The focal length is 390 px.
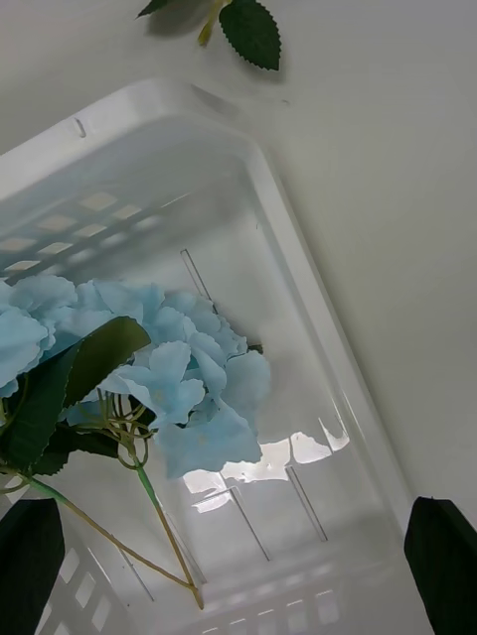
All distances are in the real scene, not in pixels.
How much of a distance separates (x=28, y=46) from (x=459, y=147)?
0.930 ft

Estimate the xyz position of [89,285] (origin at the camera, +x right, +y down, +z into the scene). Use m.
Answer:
(-0.080, -0.018, 0.213)

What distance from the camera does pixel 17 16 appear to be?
0.242 m

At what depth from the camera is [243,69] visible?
244 mm

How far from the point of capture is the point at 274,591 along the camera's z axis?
1.042ft

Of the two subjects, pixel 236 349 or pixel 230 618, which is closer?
pixel 236 349

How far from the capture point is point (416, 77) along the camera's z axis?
0.240 meters

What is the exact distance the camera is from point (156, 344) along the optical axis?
19.7 cm

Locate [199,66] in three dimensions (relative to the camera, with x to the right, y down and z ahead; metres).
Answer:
(-0.023, -0.159, 0.244)

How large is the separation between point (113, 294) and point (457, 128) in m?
0.236

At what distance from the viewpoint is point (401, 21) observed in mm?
234

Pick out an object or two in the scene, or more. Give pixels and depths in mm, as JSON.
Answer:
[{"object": "box", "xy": [298, 269], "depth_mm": 231}]

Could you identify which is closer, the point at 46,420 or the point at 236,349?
the point at 46,420

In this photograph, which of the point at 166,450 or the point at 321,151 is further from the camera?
the point at 321,151

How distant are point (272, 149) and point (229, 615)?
1.200 ft

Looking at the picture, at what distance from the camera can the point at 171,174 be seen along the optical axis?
0.206 meters

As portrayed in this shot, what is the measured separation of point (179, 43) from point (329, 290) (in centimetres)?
18.6

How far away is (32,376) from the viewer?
0.625 feet
